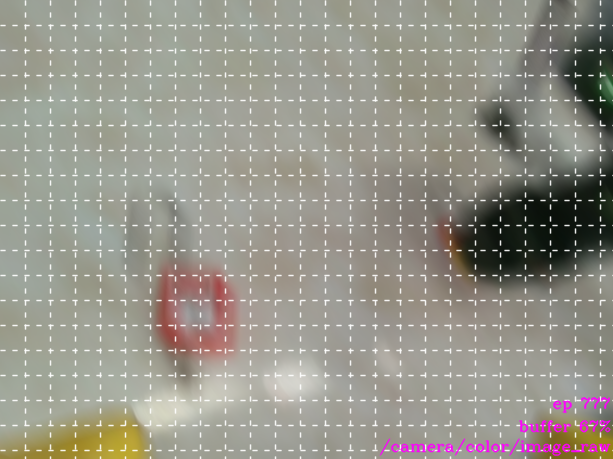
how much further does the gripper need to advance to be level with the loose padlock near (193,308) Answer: Approx. 16.9cm.
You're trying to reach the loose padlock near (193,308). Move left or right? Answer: I'm going with left.
